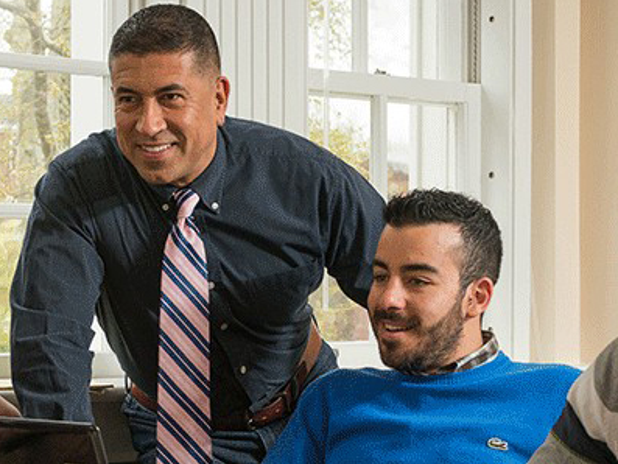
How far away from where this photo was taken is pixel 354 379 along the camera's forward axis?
253 cm

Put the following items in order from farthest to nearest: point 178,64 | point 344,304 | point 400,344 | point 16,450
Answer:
point 344,304
point 178,64
point 400,344
point 16,450

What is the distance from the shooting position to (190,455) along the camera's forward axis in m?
3.18

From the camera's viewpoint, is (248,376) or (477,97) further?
(477,97)

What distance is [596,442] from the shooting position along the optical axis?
198 cm

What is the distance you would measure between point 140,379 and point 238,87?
929 mm

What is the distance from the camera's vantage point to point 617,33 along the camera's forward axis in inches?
182

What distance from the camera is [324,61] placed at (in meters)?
4.31

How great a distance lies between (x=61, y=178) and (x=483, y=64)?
184 centimetres

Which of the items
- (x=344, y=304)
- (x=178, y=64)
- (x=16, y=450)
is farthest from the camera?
(x=344, y=304)

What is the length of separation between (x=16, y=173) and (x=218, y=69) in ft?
2.38

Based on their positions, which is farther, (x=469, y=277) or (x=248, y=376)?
(x=248, y=376)

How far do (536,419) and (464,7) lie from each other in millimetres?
2410

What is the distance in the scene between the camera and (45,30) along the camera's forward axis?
3.78 meters

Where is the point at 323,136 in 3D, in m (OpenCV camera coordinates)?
(0.03, -0.24, 4.30)

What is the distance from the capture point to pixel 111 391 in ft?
11.9

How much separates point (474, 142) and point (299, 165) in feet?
4.80

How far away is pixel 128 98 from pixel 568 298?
1936 millimetres

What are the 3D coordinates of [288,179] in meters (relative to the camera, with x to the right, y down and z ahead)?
(-0.04, -0.10, 3.27)

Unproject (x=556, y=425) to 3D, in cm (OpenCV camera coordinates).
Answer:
(28, 22, 201)

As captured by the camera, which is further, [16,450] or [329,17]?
[329,17]

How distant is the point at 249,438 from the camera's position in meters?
3.22

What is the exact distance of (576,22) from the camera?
472 centimetres
